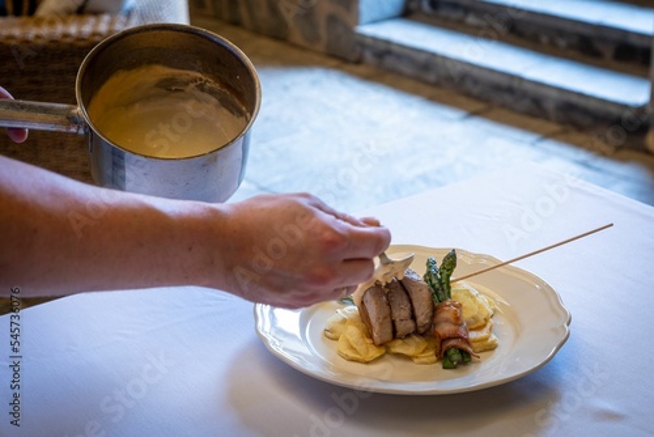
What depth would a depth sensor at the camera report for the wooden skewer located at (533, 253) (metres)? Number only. 1.39
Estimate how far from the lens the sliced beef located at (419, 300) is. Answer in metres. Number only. 1.33
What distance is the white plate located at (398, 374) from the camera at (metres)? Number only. 1.29
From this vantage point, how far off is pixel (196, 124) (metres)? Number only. 1.40
